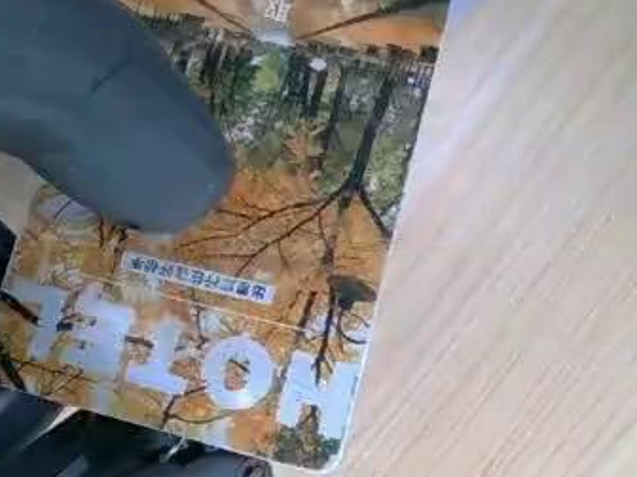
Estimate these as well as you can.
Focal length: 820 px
Quick check: how far is the card @ (254,209) from the point at (328,178), in centimetres? About 1.2 centimeters.
The card @ (254,209): less than 15 centimeters from camera? Yep.
How far does the camera sit from the point at (294,42), in centimetres? About 12.6 centimeters.
How much farther from the camera is the point at (480,33) than the point at (260,112), in centimetres? About 8.5 centimeters.
